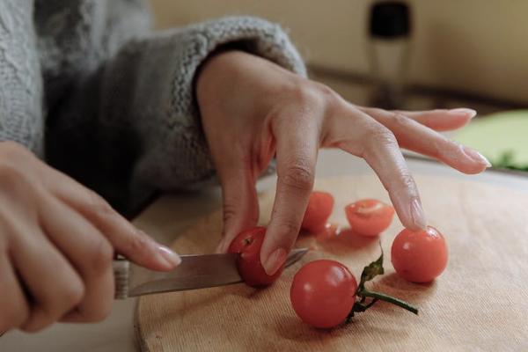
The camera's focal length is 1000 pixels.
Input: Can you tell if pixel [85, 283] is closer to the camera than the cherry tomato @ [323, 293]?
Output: Yep.
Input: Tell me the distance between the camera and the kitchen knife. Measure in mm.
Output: ~451 millimetres.
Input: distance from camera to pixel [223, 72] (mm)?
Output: ~537 millimetres.
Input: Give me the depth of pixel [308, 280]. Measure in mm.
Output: ~448 millimetres.
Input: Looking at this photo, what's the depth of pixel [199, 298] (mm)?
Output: ~471 millimetres.
